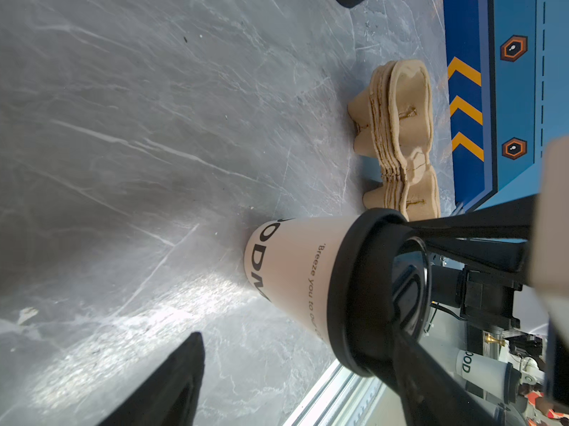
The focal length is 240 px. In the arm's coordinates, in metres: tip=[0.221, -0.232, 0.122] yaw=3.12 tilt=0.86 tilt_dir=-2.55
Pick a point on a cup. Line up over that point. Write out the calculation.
Cup: at (300, 265)
Spot straight below the gripper: (198, 281)
Offset right in the picture ≈ 0.030 m
Offset up in the picture ≈ 0.020 m
Picture right, in the arm's axes = (cos(yaw), sin(yaw)) = (cos(3.12), sin(3.12)) = (-1.000, 0.022)
Picture up, in the arm's axes = (-sin(yaw), cos(yaw)) = (-0.022, -1.000)
Move = offset right × picture right + offset up × picture up = 0.030 × (-1.000, 0.022) + 0.020 × (-0.022, -1.000) = (-0.030, -0.019) m
Target = tip + move = (0.221, -0.232) + (-0.030, -0.019) = (0.191, -0.251) m
Distance to move = √((-0.030)² + (-0.019)²) = 0.036 m
Lined up before the move (within 0.02 m)? 0.036 ≥ 0.02, so no
